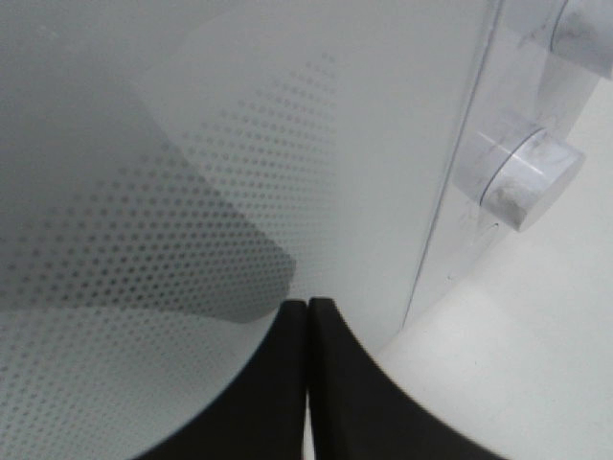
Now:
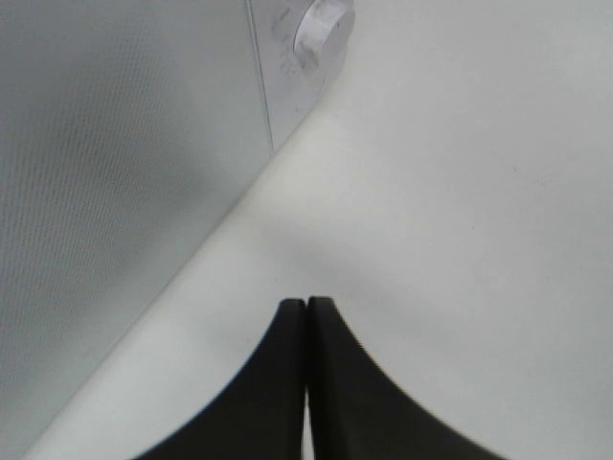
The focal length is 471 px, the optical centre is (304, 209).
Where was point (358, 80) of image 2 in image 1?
[528, 251]
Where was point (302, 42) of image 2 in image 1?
[501, 190]
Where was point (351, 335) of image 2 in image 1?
on the gripper
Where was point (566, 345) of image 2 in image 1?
out of view
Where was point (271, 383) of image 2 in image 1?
on the gripper
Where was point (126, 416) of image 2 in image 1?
out of view
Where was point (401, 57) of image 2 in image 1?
[590, 235]
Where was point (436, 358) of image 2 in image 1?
out of view
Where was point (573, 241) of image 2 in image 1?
out of view
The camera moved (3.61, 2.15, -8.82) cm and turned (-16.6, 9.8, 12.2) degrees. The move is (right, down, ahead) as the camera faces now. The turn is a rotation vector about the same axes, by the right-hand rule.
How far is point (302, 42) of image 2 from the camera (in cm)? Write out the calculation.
In image 1: (501, 190)
Lens distortion: small
Corrected for the turn = (501, 190) rotated by (16.6, -9.8, -12.2) degrees = (399, 19)
Parallax in x = 399 - 302 = 97 px
Pixels from centre = 399 - 304 = 95 px
Depth = (focal length * move right - pixels from centre * move ahead) / parallax = (471 * 3.61 - 95 * (-8.82)) / 97 = (1700.31 - (-837.9)) / 97 = 2538.21 / 97 = 26.2 cm
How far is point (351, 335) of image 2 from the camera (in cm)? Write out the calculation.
In image 1: it moves with the camera, so can't triangulate
Estimated depth ≈ 9.7 cm
